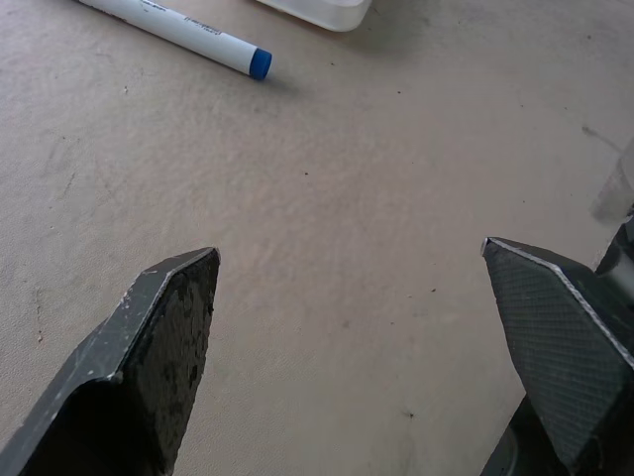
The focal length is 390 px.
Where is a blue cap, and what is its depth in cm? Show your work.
Position in the image: (261, 61)
Endpoints: (254, 78), (265, 50)
Size in the image = √((265 - 254)² + (78 - 50)²) = 30 px
Physical size ≈ 1.4 cm
Depth = focal length · physical size / size in the image = 390 · 1.4 / 30 = 18.2 cm
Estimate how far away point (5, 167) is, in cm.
13.0
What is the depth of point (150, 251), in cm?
12.9
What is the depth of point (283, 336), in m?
0.127
